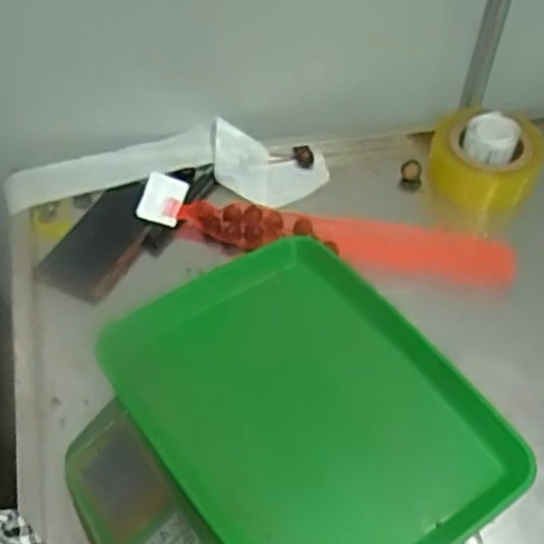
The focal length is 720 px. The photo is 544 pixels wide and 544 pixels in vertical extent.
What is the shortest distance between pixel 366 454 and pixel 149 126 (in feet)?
1.916

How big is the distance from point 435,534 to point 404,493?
0.038 m

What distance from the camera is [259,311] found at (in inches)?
23.80

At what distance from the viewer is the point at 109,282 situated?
78.2 centimetres

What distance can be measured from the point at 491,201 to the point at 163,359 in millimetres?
468

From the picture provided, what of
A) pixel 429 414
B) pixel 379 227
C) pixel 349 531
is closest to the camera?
pixel 349 531

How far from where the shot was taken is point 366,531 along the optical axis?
47.7 cm

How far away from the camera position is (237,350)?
1.896ft

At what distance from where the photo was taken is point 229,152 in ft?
2.860

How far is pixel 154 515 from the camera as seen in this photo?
0.529m

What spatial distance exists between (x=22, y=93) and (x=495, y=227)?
0.530m

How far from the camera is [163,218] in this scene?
2.663 feet

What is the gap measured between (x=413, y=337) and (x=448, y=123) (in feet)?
1.427

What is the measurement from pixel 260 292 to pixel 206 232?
0.212 metres

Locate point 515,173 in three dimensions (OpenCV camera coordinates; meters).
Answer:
(0.278, -0.108, 0.839)

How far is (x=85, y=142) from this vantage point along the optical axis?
95.4cm

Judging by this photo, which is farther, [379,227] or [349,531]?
[379,227]

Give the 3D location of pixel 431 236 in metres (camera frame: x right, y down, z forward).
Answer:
(0.175, -0.036, 0.795)

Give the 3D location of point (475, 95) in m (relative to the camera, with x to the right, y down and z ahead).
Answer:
(0.285, -0.238, 1.047)

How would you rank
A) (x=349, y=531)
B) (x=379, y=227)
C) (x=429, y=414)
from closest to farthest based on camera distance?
(x=349, y=531)
(x=429, y=414)
(x=379, y=227)

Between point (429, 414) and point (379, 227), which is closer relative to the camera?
point (429, 414)

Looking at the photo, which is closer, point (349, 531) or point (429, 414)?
point (349, 531)

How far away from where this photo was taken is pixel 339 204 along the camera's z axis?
0.858m
